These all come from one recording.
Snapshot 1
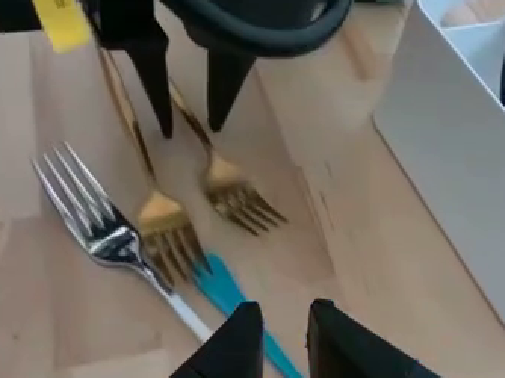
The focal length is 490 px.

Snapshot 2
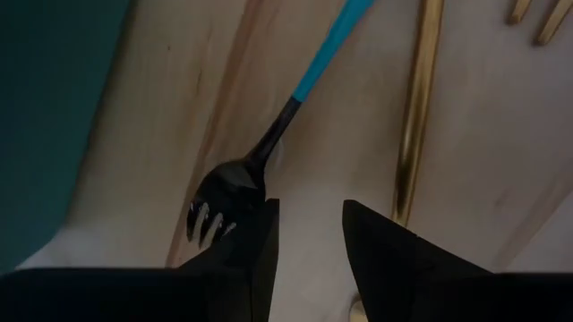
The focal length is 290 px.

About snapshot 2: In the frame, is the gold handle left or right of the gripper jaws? Right
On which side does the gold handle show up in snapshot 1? Left
